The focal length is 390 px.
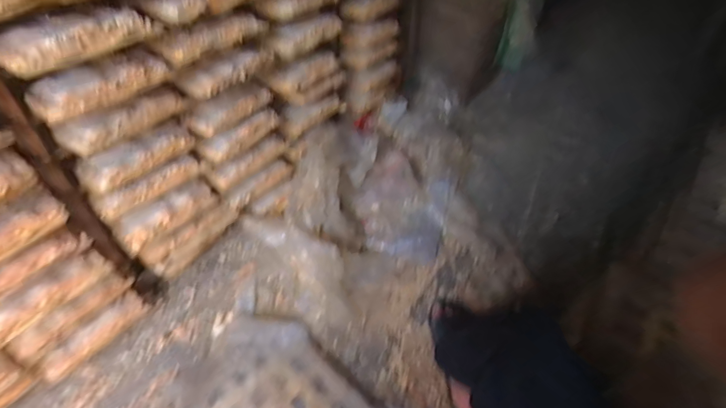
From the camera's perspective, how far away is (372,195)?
1217 millimetres

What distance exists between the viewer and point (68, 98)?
2.045ft

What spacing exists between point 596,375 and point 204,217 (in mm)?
895

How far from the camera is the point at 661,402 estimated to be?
0.650 m

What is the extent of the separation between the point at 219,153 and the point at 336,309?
47.0 cm

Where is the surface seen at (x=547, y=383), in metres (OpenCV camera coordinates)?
(0.346, 0.337, 0.736)

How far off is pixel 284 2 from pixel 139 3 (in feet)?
0.988

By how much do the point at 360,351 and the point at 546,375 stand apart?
0.407 meters

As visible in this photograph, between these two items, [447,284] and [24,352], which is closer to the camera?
[24,352]

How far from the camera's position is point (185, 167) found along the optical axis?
86.7 centimetres

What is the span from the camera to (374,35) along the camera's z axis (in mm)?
1216

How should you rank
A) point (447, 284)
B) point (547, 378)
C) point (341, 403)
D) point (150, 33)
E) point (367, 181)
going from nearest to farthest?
point (150, 33)
point (547, 378)
point (341, 403)
point (447, 284)
point (367, 181)

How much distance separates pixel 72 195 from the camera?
76.1cm

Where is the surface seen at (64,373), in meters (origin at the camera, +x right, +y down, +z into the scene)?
(-0.625, 0.354, 0.821)

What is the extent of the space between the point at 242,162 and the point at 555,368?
2.724ft

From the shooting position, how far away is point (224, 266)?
110.6 cm

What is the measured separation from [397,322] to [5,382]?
80.4 cm

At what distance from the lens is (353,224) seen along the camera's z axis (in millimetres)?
1133

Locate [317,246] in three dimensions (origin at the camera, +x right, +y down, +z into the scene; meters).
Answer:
(-0.114, 0.106, 0.984)

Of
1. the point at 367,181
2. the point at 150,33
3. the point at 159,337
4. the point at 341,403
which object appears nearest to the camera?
the point at 150,33

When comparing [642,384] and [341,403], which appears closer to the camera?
[642,384]

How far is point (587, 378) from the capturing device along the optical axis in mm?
713

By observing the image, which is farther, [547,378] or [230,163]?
[230,163]
